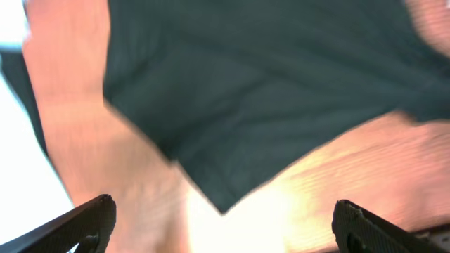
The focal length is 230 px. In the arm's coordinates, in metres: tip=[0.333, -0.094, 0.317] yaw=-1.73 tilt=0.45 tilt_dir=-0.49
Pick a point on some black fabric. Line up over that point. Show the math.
Black fabric: pixel (244, 78)
Where the gripper would land: (197, 139)
Offset right in the image ≈ 0.084 m
Offset up in the image ≈ 0.113 m
Image right, in the arm's axes = (cos(yaw), sin(yaw)) = (cos(-1.73), sin(-1.73)) = (-0.159, -0.987)
Image up, in the arm's axes = (-sin(yaw), cos(yaw)) = (0.987, -0.159)
Move = offset right × image right + offset up × image up = 0.084 × (-0.159, -0.987) + 0.113 × (0.987, -0.159) = (0.098, -0.101) m
Goal = tip + move = (0.333, -0.094) + (0.098, -0.101) = (0.431, -0.195) m
Length of the move = √(0.098² + (-0.101)²) = 0.141 m
Lined up before moving (within 0.02 m)? 0.141 ≥ 0.02, so no
